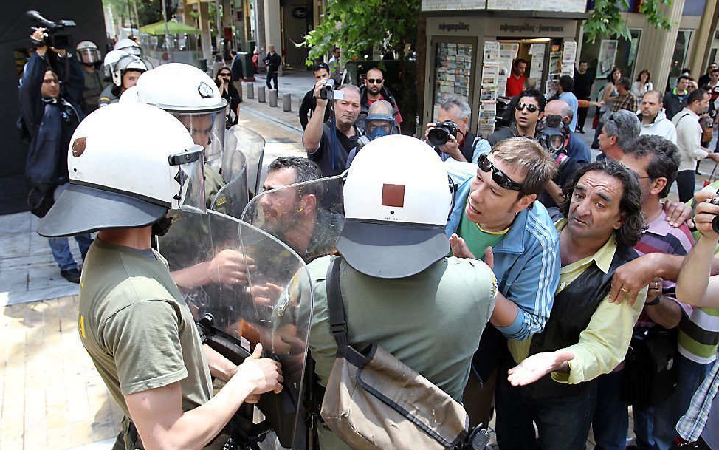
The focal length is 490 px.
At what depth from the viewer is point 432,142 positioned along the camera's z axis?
3.08 meters

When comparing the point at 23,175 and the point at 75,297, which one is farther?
the point at 23,175

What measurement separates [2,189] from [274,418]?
6600 mm

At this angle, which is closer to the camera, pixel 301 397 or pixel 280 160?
pixel 301 397

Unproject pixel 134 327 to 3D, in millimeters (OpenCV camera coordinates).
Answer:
(-537, 245, 1177)

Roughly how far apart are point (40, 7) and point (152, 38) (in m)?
38.5

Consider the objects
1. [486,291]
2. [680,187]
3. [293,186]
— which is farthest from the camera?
[680,187]

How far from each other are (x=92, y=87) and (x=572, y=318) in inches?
266

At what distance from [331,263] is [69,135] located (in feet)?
13.3

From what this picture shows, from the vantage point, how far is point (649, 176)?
254cm

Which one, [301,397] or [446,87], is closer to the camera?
[301,397]

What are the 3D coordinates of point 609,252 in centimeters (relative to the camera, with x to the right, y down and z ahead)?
(105, 11, 205)

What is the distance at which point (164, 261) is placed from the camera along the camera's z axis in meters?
1.56

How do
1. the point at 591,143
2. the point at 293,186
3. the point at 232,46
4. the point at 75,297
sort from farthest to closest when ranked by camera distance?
the point at 232,46 > the point at 591,143 > the point at 75,297 > the point at 293,186

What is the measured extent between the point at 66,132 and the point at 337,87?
2.48m

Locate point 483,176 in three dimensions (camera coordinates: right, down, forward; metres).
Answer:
(0.52, -0.20, 2.05)

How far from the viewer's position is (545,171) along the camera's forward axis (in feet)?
6.64

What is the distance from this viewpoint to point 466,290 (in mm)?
1385

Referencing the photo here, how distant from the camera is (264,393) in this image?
1590 millimetres

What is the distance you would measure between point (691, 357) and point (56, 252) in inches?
192

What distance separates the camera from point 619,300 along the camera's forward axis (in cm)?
194

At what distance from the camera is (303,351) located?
4.63 feet

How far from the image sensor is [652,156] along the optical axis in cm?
254
